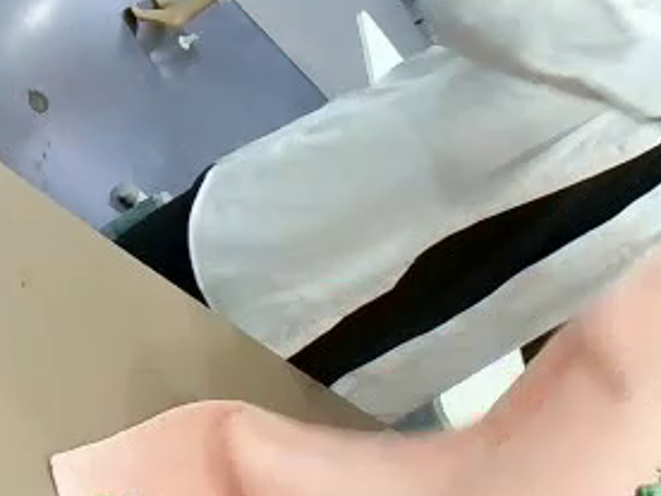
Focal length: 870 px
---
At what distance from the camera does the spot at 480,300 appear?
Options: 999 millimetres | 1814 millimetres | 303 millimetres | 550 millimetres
999 millimetres
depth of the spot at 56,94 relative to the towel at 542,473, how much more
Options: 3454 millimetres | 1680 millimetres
1680 millimetres
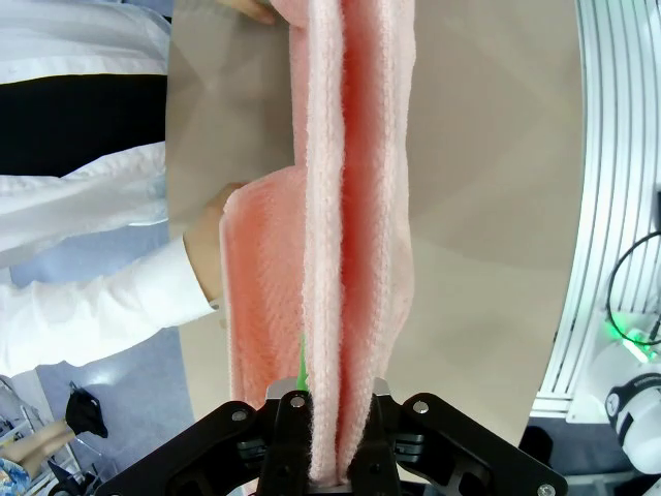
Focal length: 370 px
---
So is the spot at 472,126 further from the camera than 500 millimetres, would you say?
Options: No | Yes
No
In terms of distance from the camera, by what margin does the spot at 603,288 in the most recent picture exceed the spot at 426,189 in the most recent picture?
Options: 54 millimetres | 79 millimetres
79 millimetres
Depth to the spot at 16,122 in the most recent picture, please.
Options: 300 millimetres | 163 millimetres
300 millimetres
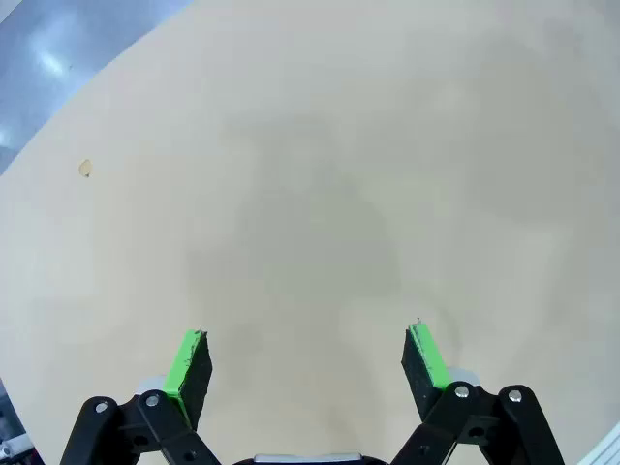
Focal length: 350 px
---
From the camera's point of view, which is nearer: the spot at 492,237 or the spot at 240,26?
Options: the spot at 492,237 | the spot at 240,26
the spot at 492,237
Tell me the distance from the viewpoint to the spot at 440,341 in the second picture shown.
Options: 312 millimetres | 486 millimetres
486 millimetres
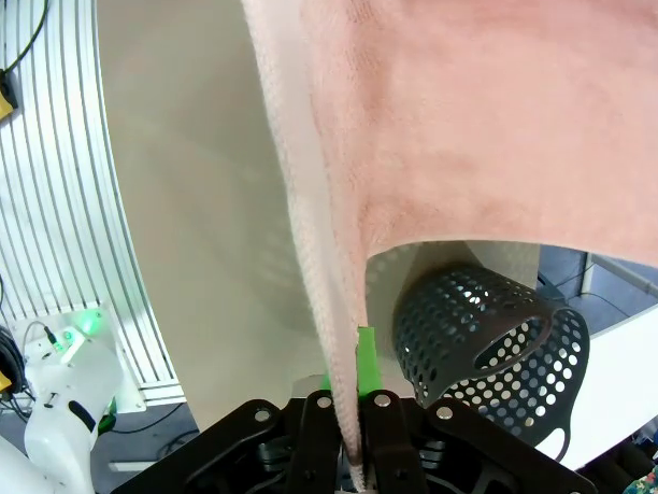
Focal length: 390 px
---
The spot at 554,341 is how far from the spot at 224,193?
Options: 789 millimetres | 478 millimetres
478 millimetres
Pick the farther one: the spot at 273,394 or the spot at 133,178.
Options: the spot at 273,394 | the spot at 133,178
the spot at 273,394
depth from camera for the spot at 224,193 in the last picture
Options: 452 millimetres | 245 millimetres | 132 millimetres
452 millimetres
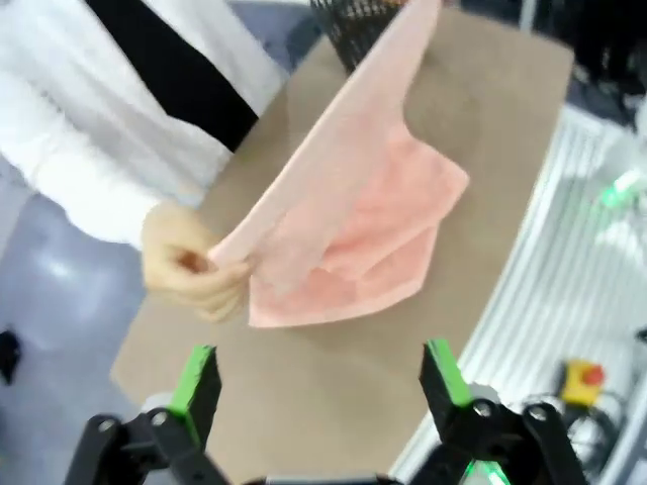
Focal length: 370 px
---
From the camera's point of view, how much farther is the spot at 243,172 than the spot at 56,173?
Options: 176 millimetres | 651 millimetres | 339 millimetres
339 millimetres
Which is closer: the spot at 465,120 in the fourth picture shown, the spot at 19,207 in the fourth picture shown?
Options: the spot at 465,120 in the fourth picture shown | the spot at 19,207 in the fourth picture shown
the spot at 465,120 in the fourth picture shown
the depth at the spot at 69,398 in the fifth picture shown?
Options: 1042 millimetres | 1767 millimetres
1767 millimetres
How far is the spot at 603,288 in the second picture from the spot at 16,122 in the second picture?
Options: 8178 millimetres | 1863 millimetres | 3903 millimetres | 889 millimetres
889 millimetres
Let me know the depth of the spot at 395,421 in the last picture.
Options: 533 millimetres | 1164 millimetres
533 millimetres
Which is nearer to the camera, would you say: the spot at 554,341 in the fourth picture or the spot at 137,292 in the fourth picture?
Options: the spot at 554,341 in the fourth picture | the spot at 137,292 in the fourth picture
the spot at 554,341 in the fourth picture
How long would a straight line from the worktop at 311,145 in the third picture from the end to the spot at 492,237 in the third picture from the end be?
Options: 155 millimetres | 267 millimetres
155 millimetres
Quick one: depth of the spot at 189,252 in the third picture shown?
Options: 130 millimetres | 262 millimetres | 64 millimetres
262 millimetres
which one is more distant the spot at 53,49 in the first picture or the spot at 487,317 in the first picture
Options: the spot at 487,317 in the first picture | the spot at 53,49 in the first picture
the spot at 53,49 in the first picture
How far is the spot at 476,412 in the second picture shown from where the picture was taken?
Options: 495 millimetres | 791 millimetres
495 millimetres
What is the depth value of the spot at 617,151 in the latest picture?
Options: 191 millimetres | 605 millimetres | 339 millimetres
605 millimetres
